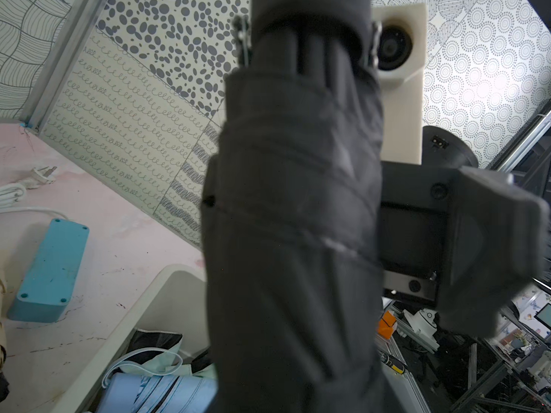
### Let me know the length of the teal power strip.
155 millimeters

